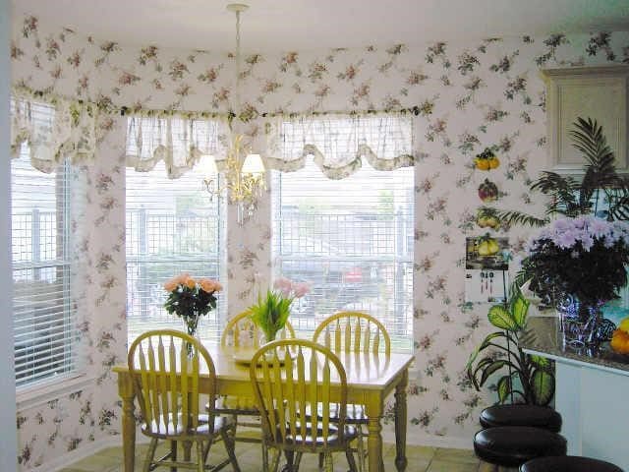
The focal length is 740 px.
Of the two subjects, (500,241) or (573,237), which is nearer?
(573,237)

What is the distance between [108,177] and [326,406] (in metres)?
2.31

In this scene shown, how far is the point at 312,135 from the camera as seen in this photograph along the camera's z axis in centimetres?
504

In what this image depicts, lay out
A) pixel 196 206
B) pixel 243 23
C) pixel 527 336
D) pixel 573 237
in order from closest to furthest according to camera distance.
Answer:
pixel 573 237, pixel 527 336, pixel 243 23, pixel 196 206

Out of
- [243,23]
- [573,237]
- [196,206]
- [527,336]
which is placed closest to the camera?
[573,237]

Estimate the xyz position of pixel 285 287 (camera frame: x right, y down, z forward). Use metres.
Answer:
(-0.15, 0.27, 3.88)

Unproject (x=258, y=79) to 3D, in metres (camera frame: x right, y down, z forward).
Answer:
(-0.39, -1.09, 5.15)

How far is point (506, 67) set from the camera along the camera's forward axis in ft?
15.4

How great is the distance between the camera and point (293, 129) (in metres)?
5.07

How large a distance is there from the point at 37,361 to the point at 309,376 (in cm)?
178

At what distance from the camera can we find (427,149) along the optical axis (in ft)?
15.9

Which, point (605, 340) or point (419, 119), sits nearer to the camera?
point (605, 340)

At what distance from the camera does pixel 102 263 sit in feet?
15.6

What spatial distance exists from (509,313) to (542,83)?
1467 mm

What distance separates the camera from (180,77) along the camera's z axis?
504 cm

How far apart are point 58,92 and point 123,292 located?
1.34 meters

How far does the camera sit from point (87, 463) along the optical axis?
14.6 ft

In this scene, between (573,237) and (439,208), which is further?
(439,208)

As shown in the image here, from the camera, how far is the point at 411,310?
4.98 meters

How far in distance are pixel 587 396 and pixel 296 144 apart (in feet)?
9.80

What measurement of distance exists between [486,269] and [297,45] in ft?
6.31

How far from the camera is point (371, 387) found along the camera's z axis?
11.2ft

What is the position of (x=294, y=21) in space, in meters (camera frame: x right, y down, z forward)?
(-0.12, -1.24, 4.25)
